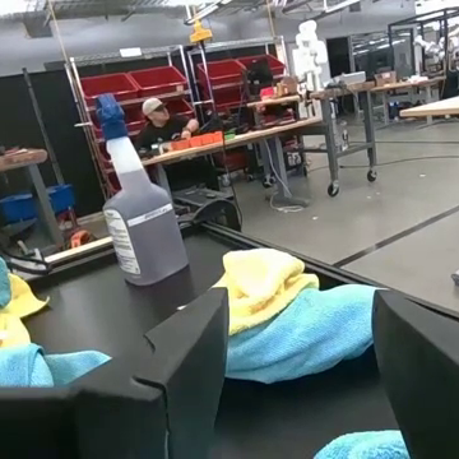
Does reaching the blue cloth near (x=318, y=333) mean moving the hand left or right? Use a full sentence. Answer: Compared with the jaws, the blue cloth near (x=318, y=333) is off to the right.
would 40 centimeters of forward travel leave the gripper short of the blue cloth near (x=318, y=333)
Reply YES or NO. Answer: NO
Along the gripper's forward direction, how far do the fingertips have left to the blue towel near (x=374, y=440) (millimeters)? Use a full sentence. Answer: The approach depth from the fingertips to the blue towel near (x=374, y=440) is about 104 millimeters.
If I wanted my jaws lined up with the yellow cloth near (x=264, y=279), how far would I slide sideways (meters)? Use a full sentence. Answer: Lining my fingers up with the yellow cloth near (x=264, y=279) takes a sideways move of 0.01 meters left.
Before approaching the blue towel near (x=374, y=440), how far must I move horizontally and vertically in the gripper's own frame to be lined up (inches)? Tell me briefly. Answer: Go 2 inches right and 6 inches down.
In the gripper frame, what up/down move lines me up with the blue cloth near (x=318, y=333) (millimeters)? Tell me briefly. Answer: It's 143 millimeters down in the gripper's frame.
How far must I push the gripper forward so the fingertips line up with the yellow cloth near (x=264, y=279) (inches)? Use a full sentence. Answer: Along the tool axis, the yellow cloth near (x=264, y=279) sits beyond the tool tip by 10 inches.
